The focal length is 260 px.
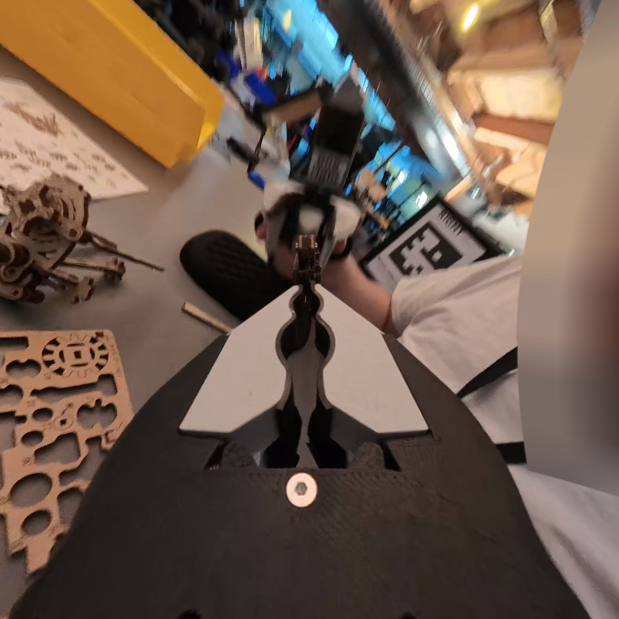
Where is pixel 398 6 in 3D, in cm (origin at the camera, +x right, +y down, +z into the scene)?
(139.5, -474.1, 406.5)

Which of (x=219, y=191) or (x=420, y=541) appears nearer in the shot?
(x=420, y=541)

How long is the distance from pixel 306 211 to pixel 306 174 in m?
0.063

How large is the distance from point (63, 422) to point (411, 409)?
17.2cm

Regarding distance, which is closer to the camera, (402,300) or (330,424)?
(330,424)

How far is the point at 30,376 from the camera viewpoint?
13.8cm

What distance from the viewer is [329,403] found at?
2.78 inches

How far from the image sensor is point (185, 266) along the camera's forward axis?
0.271m

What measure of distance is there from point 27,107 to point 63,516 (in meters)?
0.355

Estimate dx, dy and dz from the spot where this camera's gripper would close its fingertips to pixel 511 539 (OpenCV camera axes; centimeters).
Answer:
(3.7, 5.6, -10.6)

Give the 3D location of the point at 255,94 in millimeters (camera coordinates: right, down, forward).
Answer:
(-425, -1698, 2056)

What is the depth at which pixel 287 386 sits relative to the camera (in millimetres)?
76

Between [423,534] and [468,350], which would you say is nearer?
[423,534]

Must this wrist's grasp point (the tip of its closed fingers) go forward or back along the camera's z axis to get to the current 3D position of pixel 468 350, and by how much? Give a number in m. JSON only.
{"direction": "forward", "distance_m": 0.129}

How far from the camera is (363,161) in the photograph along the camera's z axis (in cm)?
199.9

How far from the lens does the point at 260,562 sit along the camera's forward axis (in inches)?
1.64

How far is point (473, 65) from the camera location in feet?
12.940

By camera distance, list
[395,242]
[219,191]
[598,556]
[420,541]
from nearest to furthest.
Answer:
[420,541]
[598,556]
[219,191]
[395,242]

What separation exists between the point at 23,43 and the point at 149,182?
0.175 metres

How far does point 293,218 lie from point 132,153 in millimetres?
252

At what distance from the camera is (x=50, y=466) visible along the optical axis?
0.122 m

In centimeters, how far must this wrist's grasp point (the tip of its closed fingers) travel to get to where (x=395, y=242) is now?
72.3

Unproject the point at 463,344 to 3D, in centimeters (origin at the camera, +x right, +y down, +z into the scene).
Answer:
(17.1, 3.9, 28.9)

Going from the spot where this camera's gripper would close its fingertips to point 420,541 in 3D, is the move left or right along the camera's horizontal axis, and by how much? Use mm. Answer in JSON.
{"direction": "right", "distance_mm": 19}

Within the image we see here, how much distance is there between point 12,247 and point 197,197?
282 mm

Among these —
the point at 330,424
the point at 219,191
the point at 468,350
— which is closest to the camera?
the point at 330,424

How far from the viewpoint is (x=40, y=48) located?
282mm
